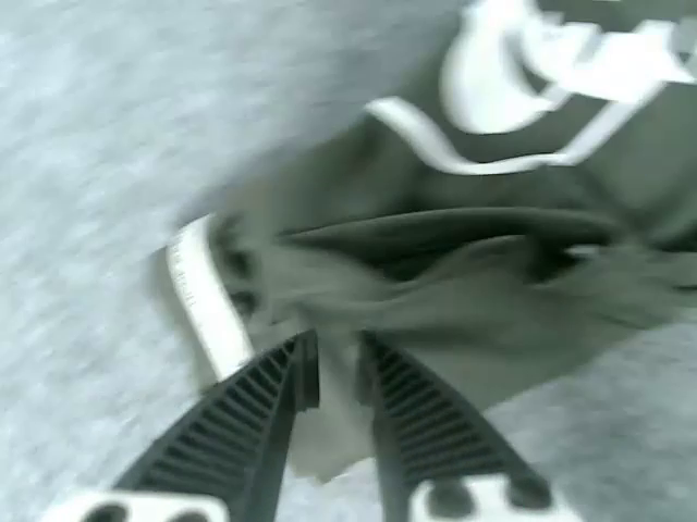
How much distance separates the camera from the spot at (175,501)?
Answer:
~7.4 cm
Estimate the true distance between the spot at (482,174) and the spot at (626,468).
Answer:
~12.7 cm
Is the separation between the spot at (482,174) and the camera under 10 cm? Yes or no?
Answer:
No
